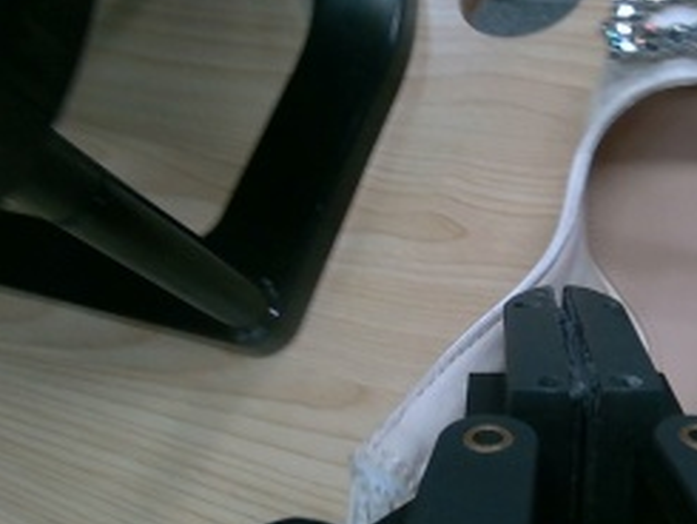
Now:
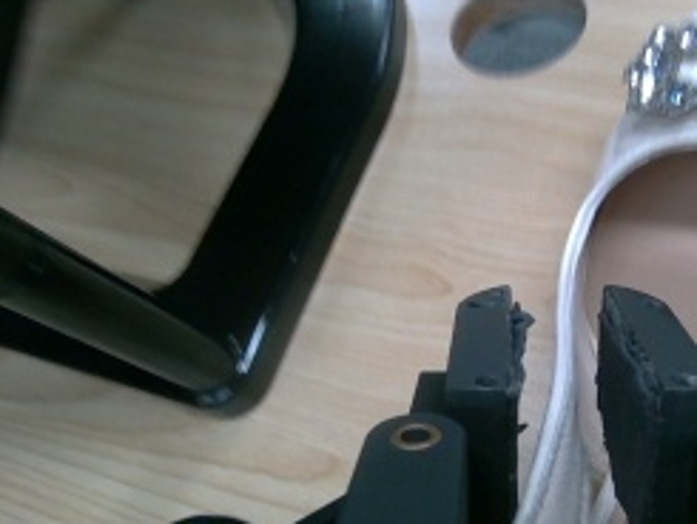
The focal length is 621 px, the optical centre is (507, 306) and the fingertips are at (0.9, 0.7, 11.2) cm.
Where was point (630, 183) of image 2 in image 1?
[620, 127]
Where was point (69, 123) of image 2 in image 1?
[102, 96]
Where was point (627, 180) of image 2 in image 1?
[617, 124]
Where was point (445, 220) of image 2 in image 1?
[458, 170]
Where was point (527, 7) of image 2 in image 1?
out of view
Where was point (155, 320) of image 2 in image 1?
[200, 258]
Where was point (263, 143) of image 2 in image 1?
[287, 106]
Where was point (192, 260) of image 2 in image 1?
[223, 216]
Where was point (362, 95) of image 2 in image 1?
[377, 59]
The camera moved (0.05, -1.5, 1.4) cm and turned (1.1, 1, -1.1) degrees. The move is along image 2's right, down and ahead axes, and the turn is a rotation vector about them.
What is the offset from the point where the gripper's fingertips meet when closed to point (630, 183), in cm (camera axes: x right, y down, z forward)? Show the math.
Match in image 1: (620, 127)
Lens distortion: small
With the camera's turn undone = (620, 127) rotated by (-1.1, -1, 1.1) degrees = (612, 142)
Shift in y = 142 - 183 = -41 px
Pixels from centre = 142 - 306 = -164 px
Depth = (focal length * move down - pixels from centre * move ahead) / shift = (621 * (-1.5) - (-164) * 1.4) / (-41) = (-931.5 - (-229.6)) / (-41) = -701.9 / (-41) = 17.1 cm
Right of the camera = (x - centre x) * depth / focal length = (630 - 507) * 17.1 / 621 = 3.4 cm
Down from the camera = (y - centre y) * depth / focal length = (183 - 306) * 17.1 / 621 = -3.4 cm
From the fingertips = (right, down, depth) - fingertips = (3.4, -3.4, 17.1) - (0.9, 0.7, 11.2) = (2.5, -4.1, 5.9) cm
Between the fingers? no
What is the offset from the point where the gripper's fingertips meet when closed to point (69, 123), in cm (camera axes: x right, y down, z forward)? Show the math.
Match in image 1: (102, 96)
Lens distortion: small
With the camera's turn undone = (102, 96) rotated by (-1.1, -1, 1.1) degrees = (93, 99)
Shift in x = 93 - 69 = 24 px
Pixels from centre = 93 - 507 = -414 px
Depth = (focal length * move right - pixels from centre * move ahead) / shift = (621 * 0.05 - (-414) * 1.4) / 24 = (31.05 - (-579.6)) / 24 = 610.65 / 24 = 25.4 cm
Right of the camera: about -18.1 cm
Down from the camera: about -7.6 cm
From the fingertips = (right, down, depth) - fingertips = (-18.1, -7.6, 25.4) - (0.9, 0.7, 11.2) = (-19.0, -8.3, 14.2) cm
Between the fingers? no
